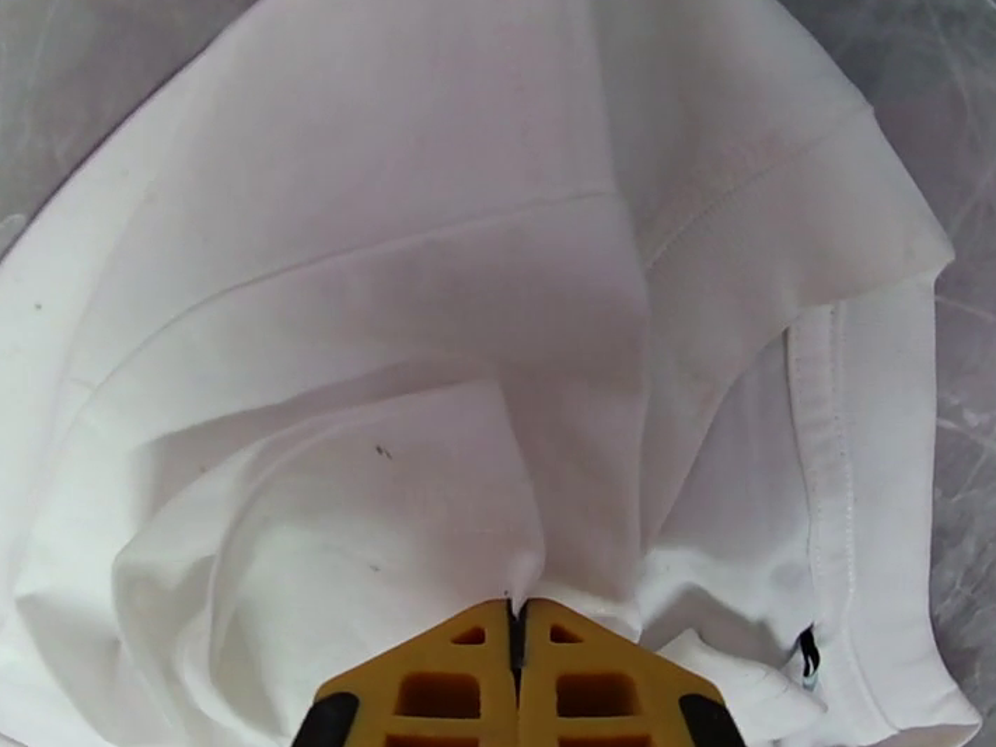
end effector tip to the white shirt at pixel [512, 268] distance: 0.060 m
